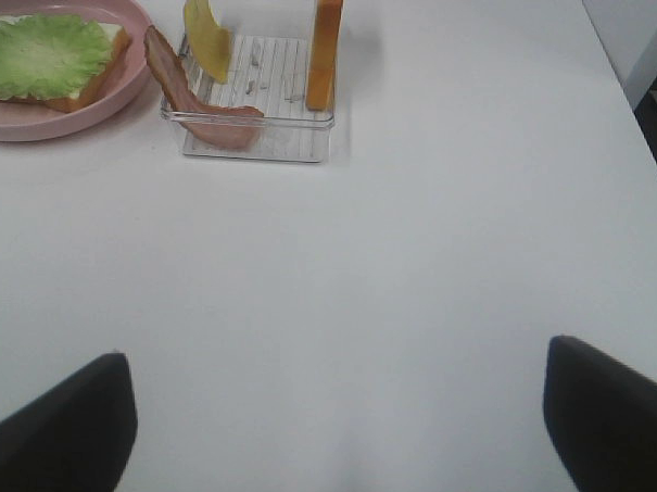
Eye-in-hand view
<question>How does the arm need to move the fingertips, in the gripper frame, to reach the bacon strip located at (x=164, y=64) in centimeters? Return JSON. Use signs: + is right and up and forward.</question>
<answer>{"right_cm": -11.9, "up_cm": 4.9, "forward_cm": 33.2}</answer>
